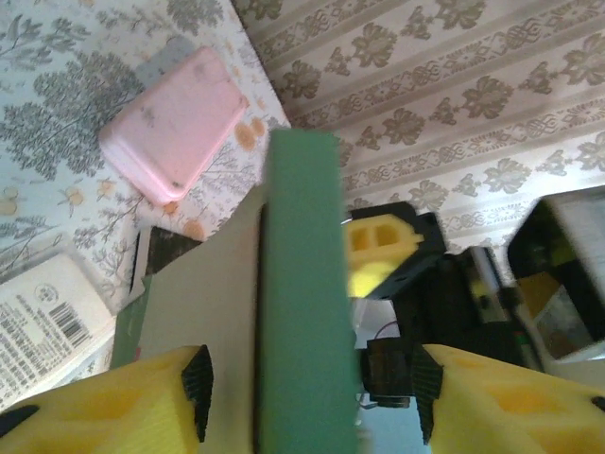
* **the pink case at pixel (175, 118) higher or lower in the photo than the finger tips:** Higher
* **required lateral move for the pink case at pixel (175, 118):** Left
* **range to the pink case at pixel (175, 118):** 36 cm
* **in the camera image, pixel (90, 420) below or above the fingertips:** Below
